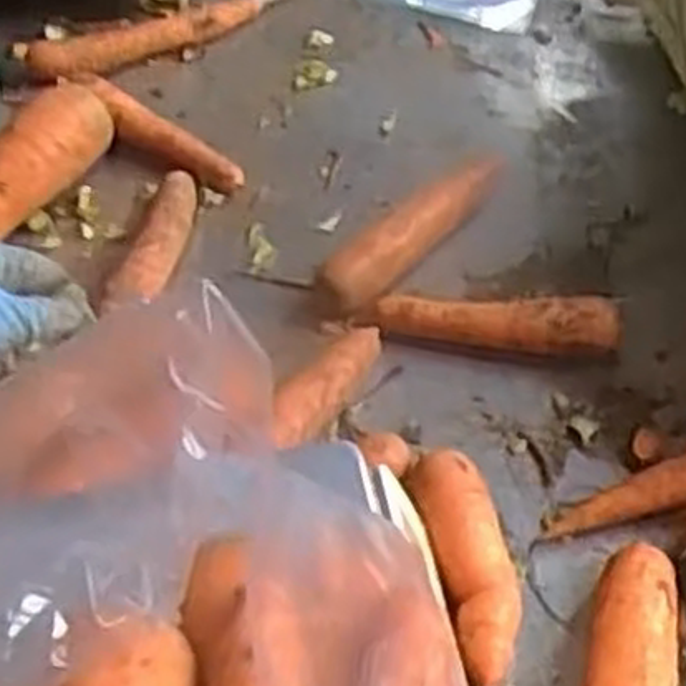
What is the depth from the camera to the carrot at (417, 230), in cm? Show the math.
Edge pixels: (324, 304), (494, 163)
Physical size across the line of sight ≈ 13.8 cm
Apparent size = √((494 − 324)² + (304 − 163)²) = 221 px
Focal length ≈ 1230 px
Distance from the camera = focal length × physical size ÷ apparent size = 1230 × 13.8 ÷ 221 = 76.8 cm
